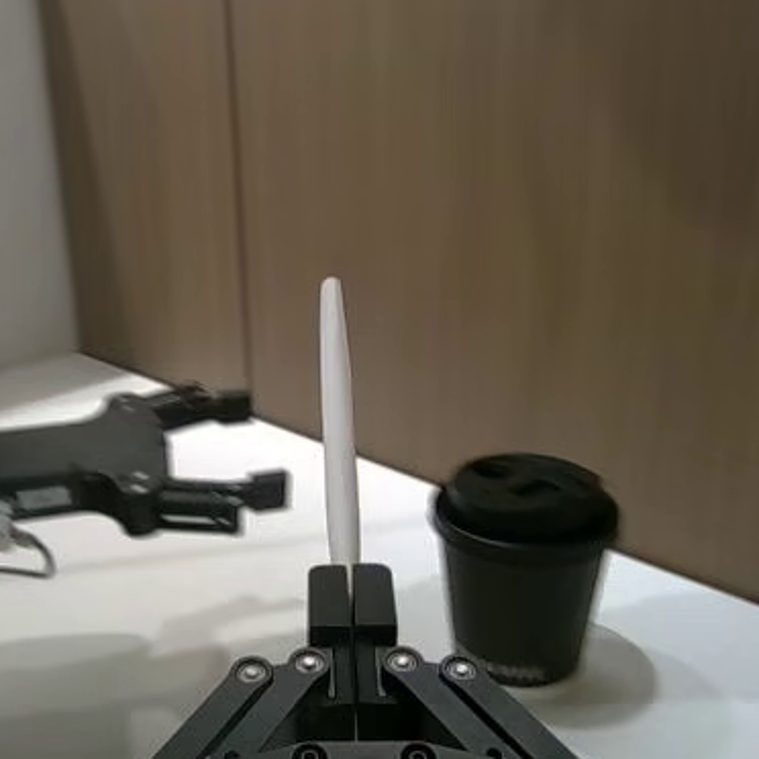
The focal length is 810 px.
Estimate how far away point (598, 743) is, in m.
0.351
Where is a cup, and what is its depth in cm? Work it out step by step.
Location: (523, 564)
Endpoints: (441, 544), (596, 589)
Size in pixels = sqrt((596 - 441)^2 + (589 - 544)^2) = 161 px
Real size ≈ 7.5 cm
Depth = focal length * real size / size in pixels = 810 * 7.5 / 161 = 37.7 cm
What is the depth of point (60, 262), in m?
1.004
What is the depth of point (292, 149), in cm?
61.6
